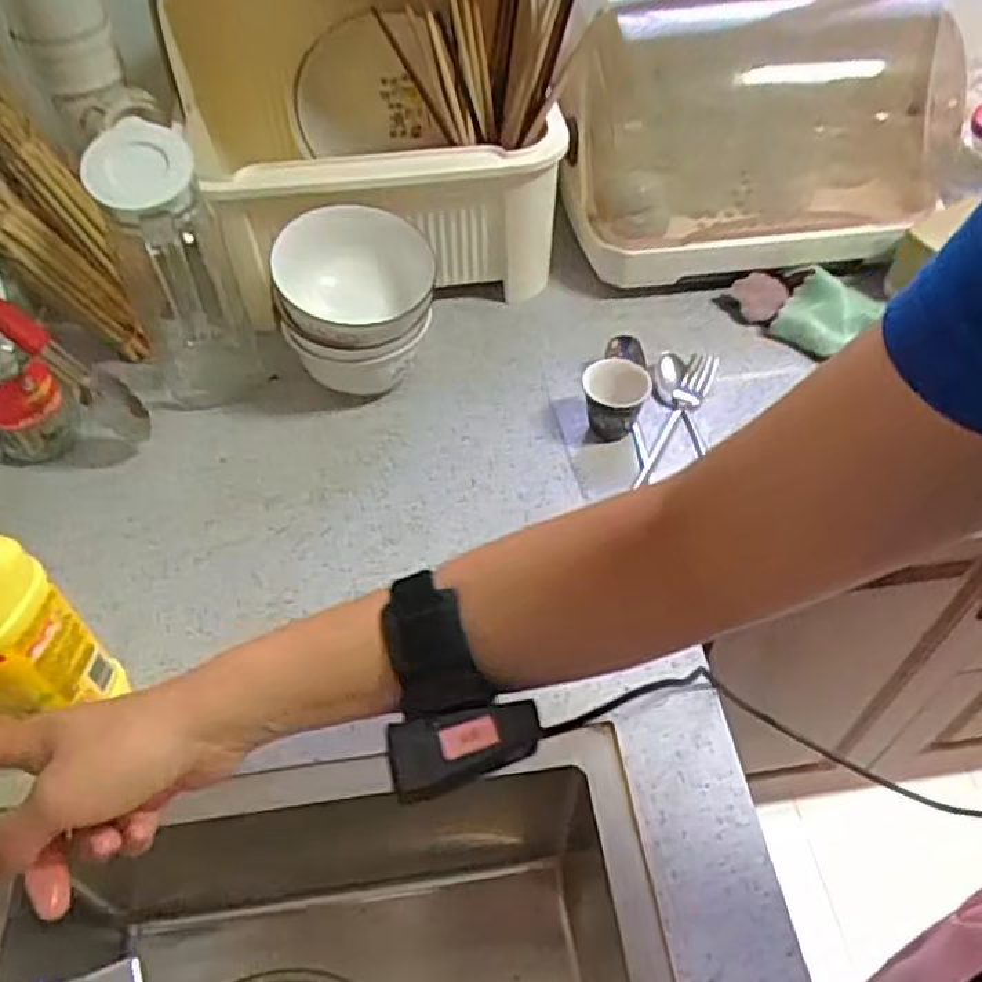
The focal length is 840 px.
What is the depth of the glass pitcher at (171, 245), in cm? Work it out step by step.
Endpoints: (117, 121), (231, 403)
Actual size ~ 24.2 cm
Size in pixels = sqrt((231 - 117)**2 + (403 - 121)**2) = 304 px
Distance = focal length * actual size / size in pixels = 840 * 24.2 / 304 = 66.9 cm
